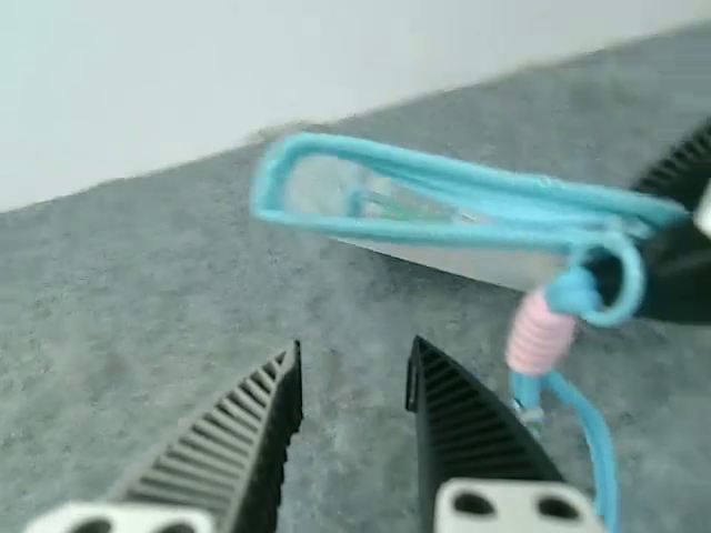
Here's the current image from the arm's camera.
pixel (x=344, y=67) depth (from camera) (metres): 0.445
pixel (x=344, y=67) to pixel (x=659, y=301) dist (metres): 0.384
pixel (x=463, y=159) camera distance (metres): 0.401
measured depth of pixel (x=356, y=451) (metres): 0.239
